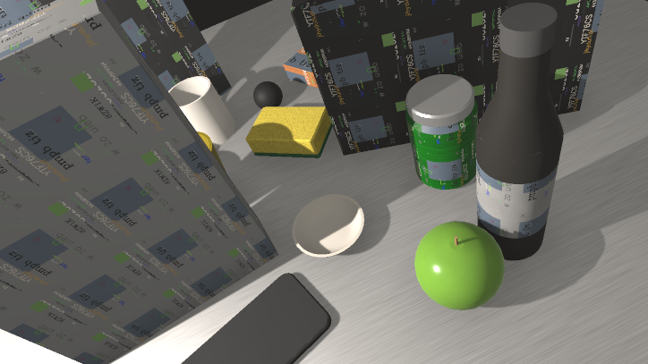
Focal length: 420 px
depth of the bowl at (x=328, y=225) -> 0.460m.
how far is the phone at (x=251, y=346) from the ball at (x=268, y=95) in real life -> 0.345m.
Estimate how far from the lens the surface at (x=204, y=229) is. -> 0.388m.
